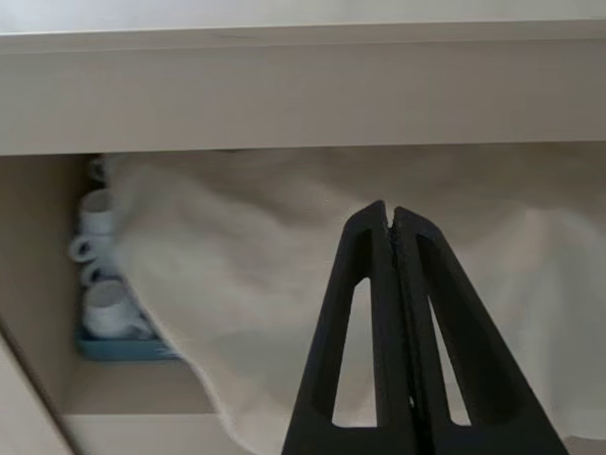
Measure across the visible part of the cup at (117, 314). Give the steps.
True size ≈ 7.5 cm
Edges: (117, 280), (117, 338)
Size in pixels = 338 − 280 = 58 px
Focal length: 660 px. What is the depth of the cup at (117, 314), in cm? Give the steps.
Distance = focal length × true size / size in pixels = 660 × 7.5 / 58 = 85.3 cm
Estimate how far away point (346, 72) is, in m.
0.486
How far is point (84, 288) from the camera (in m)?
0.891
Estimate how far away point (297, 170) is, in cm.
80.4
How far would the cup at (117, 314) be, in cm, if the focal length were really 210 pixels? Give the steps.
Distance = focal length × true size / size in pixels = 210 × 7.5 / 58 = 27.2 cm
